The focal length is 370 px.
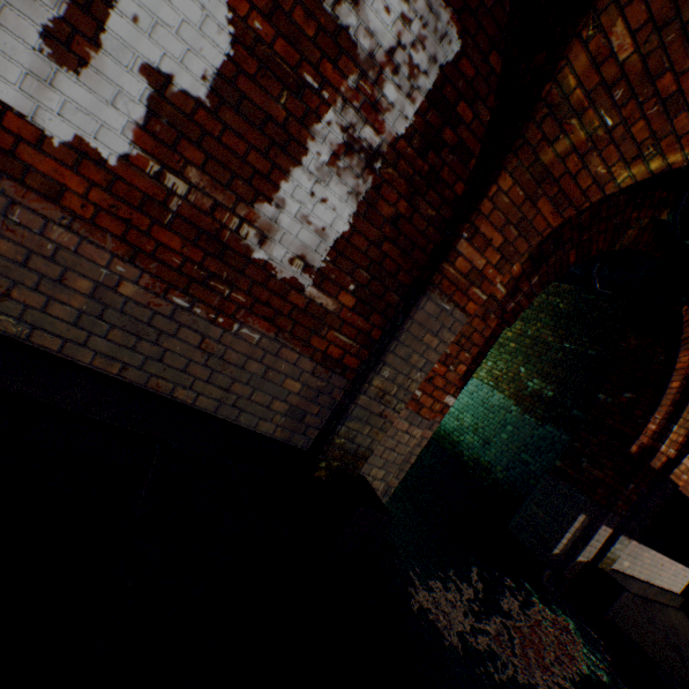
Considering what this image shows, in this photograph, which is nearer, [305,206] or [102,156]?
[102,156]

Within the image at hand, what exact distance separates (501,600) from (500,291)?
399cm

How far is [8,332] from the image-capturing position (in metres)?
1.92

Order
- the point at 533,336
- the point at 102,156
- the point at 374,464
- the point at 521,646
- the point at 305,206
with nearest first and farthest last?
the point at 102,156 < the point at 305,206 < the point at 374,464 < the point at 521,646 < the point at 533,336

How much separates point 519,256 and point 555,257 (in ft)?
1.87

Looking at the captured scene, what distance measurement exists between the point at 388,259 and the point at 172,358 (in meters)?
1.59

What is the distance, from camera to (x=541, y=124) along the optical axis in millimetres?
2322

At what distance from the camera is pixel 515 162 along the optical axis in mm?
2421

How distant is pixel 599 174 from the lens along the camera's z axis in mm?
2573

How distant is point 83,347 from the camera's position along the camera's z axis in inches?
81.9

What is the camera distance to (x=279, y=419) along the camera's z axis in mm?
2718

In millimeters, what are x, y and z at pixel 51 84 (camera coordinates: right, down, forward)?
(-1356, -1199, 1705)

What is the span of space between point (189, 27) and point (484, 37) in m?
1.80

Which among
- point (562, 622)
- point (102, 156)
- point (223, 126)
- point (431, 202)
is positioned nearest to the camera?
point (102, 156)

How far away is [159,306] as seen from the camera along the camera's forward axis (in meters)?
2.17

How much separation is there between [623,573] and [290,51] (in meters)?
8.22

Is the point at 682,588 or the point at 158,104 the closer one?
the point at 158,104

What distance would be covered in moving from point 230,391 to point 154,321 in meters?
0.66

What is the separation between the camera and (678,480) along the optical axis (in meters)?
5.20

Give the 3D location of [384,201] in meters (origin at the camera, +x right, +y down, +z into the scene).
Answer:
(0.27, -0.96, 2.51)

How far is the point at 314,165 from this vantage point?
2.26m

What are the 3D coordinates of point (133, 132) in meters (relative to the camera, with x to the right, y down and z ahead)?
(-1.07, -1.08, 1.87)

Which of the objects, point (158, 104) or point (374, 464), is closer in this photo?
point (158, 104)
